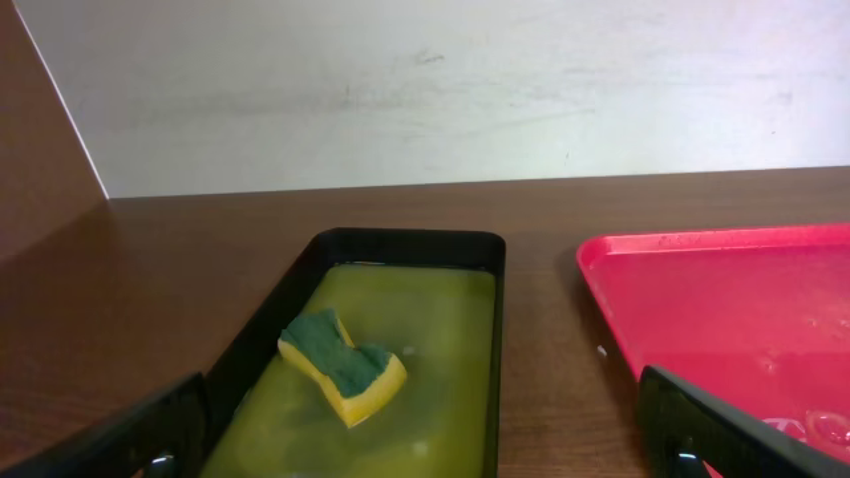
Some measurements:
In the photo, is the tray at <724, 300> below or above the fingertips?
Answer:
above
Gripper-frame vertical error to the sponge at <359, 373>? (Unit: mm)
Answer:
132 down
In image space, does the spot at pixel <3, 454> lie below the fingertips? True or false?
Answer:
true
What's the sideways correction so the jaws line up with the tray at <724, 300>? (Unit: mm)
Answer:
254 right
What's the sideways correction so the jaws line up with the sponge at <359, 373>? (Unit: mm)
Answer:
44 left
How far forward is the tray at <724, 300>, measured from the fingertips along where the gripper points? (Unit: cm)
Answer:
23.4
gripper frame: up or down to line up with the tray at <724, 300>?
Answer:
down
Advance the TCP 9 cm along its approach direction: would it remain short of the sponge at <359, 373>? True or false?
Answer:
true
